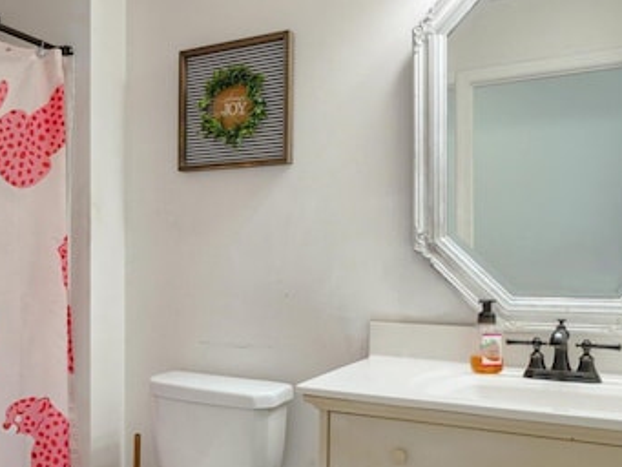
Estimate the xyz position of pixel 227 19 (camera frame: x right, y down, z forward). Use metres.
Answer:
(-0.28, -0.71, 2.00)

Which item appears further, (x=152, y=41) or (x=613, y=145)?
(x=152, y=41)

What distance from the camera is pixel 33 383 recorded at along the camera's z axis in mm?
1744

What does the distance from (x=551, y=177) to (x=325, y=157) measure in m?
0.60

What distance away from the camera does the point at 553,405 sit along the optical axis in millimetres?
1373

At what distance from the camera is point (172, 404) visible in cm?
173

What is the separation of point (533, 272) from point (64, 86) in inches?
60.3

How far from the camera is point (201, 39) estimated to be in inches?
80.1

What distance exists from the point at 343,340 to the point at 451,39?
88 centimetres

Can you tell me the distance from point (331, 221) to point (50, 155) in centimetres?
92

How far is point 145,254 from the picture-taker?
2.08m

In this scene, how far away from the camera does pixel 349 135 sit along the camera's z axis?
6.02ft

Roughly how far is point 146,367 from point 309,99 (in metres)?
1.06

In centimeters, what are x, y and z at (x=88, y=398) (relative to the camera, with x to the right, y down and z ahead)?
(-74, 55, 191)

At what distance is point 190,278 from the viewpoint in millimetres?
2002

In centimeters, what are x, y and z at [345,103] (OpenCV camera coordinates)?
(9, -38, 184)

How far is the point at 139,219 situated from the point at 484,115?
1153 mm

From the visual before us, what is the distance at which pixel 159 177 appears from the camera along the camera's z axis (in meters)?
2.07

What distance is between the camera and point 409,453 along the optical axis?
1.24 meters

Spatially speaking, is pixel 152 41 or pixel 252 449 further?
pixel 152 41
